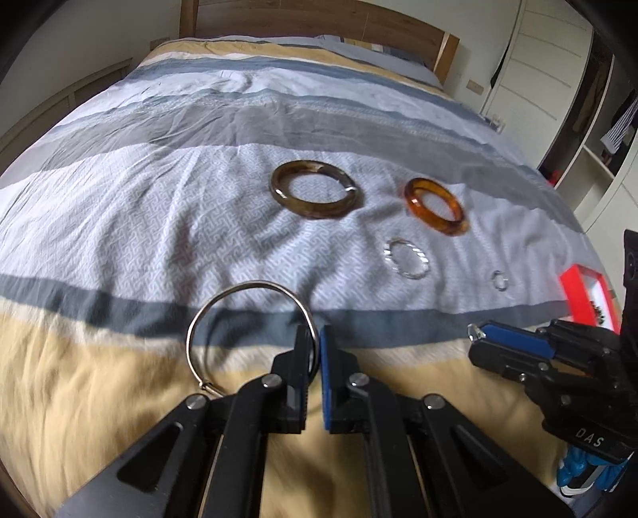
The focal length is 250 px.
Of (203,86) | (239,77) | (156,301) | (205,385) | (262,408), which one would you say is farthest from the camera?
(239,77)

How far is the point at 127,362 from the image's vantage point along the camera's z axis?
87mm

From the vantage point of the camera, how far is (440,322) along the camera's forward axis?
0.150m

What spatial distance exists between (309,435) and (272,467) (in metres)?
0.025

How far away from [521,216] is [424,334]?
308 millimetres

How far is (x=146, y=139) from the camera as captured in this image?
0.714 ft

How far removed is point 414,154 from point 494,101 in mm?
1966

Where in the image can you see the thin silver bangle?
[249,331]

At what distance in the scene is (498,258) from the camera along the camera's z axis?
209mm

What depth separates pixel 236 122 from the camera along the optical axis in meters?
0.264

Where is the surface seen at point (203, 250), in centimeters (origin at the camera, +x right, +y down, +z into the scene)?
(-7.3, -1.1, 14.6)

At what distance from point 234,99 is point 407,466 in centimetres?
46.8

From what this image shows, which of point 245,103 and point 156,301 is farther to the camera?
point 245,103

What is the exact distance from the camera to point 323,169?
219 millimetres

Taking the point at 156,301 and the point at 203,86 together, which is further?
the point at 203,86

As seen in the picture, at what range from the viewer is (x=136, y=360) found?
0.091 m

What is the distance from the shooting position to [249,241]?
0.157 m

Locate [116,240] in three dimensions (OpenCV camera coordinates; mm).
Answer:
(-143, -20, 132)
